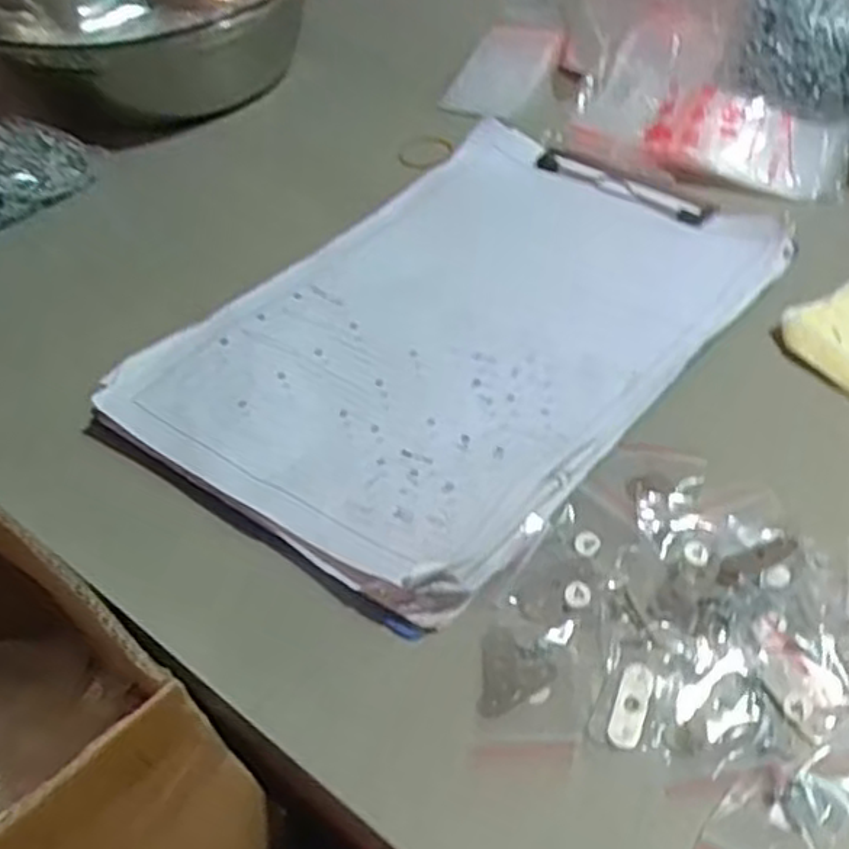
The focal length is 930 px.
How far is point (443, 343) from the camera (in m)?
0.443
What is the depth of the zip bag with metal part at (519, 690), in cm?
34.4
